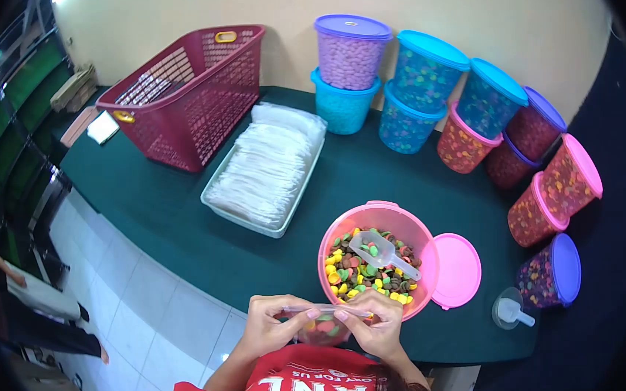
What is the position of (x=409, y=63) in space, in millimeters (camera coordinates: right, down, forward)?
(251, -337, 473)

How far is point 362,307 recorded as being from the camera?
23.2cm

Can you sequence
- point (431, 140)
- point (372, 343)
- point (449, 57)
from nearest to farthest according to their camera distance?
point (372, 343) < point (449, 57) < point (431, 140)

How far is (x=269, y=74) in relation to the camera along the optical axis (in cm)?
83.8

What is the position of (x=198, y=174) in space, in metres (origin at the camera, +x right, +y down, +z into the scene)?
(-0.357, -0.065, 0.644)

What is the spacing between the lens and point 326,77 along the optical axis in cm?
58.2

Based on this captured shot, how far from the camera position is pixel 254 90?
0.782 m

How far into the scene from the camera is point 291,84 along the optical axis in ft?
2.821

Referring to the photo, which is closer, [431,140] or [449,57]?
[449,57]

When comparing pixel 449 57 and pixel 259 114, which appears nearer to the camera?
pixel 449 57

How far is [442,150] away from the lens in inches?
26.89

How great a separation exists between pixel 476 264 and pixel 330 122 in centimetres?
63.1

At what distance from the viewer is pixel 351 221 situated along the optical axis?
46.6cm

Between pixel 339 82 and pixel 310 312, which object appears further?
pixel 339 82

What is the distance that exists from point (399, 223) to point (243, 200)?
13.50 inches

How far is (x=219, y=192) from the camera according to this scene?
19.37 inches

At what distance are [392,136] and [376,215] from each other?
323 millimetres

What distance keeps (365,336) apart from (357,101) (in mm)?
599

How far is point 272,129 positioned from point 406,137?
15.95 inches

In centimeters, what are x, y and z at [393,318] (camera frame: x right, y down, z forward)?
(9.3, 14.2, 22.2)

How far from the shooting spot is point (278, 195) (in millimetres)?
496

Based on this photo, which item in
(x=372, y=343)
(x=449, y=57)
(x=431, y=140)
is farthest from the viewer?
(x=431, y=140)

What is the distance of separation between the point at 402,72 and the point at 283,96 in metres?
0.496
